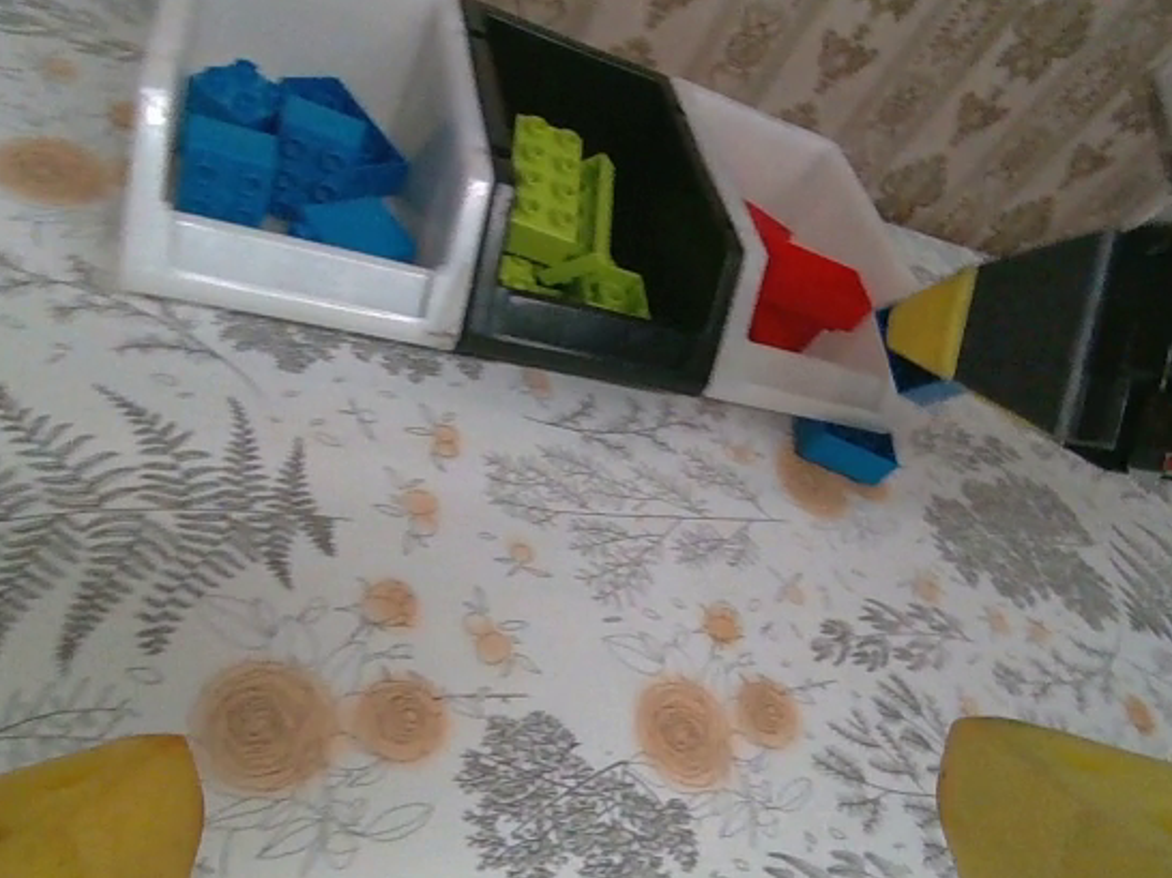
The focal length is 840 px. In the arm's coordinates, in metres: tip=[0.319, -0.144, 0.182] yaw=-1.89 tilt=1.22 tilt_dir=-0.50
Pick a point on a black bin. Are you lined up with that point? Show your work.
Black bin: pixel (589, 348)
Spot straight below the gripper: below the picture
Error right in the picture ≈ 0.074 m
Error up in the picture ≈ 0.235 m
Picture right, in the arm's axes = (cos(yaw), sin(yaw)) = (cos(-1.89), sin(-1.89)) = (-0.314, -0.949)
Picture up, in the arm's axes = (-sin(yaw), cos(yaw)) = (0.949, -0.314)
Move = error right × picture right + error up × picture up = 0.074 × (-0.314, -0.949) + 0.235 × (0.949, -0.314) = (0.200, -0.144) m
Goal = tip + move = (0.319, -0.144) + (0.200, -0.144) = (0.519, -0.288) m
Length of the move = √(0.200² + (-0.144)²) = 0.246 m
Lined up (within 0.02 m)? 0.246 ≥ 0.02, so no
